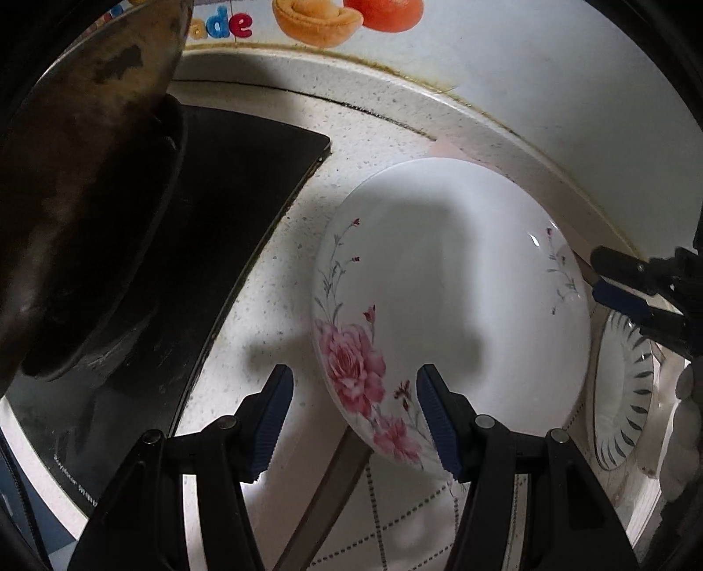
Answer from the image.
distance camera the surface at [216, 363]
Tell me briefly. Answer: It's 186 millimetres away.
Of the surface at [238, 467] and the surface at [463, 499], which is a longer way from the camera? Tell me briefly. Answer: Probably the surface at [463, 499].
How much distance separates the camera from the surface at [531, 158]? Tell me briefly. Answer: 214 millimetres.
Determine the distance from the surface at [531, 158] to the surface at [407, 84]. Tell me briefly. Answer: Approximately 153 millimetres.
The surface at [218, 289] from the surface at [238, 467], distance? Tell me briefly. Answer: Approximately 156 millimetres.
